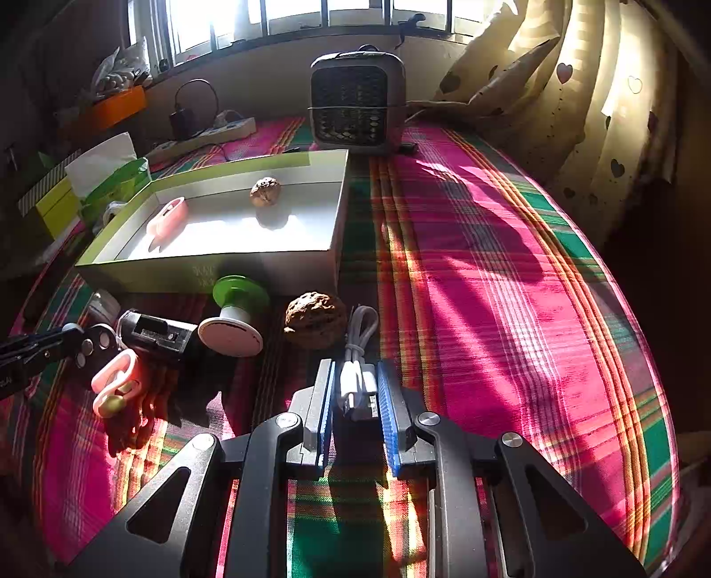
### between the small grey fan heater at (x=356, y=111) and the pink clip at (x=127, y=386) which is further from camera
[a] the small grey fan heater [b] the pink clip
a

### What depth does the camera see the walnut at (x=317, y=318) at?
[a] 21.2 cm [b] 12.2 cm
b

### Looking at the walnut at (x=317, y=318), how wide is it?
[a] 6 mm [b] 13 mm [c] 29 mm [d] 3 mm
c

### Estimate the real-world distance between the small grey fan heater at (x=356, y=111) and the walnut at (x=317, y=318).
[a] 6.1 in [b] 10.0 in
b

